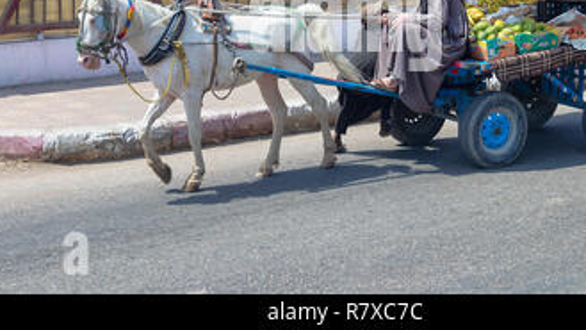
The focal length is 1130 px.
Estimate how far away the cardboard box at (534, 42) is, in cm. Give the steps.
Endpoints: (515, 44), (559, 37)
Actual size ≈ 36.1 cm
Size in pixels = √((559 − 515)² + (44 − 37)²) = 45 px
Depth = focal length × actual size / size in pixels = 1130 × 36.1 / 45 = 906.5 cm
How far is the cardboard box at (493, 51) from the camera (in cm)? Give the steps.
Endpoints: (470, 52), (516, 46)
Actual size ≈ 36.3 cm
Size in pixels = √((516 − 470)² + (52 − 46)²) = 46 px
Depth = focal length × actual size / size in pixels = 1130 × 36.3 / 46 = 891.7 cm
